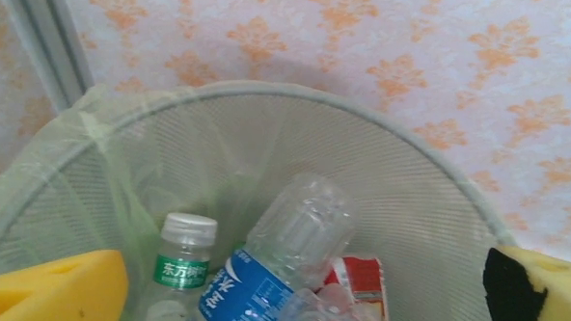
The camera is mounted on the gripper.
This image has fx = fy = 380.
[request] Suppose the red label seen at [359, 280] is to be moved into the green-label bottle seen at [181, 262]'s column of the photo. Is the needed shift toward the left?
[reply] Yes.
[request] Cutting a strip off one side of this photo to lose the red label seen at [359, 280] but keep the green-label bottle seen at [181, 262], which side should I cut, left or right?
[reply] Right.
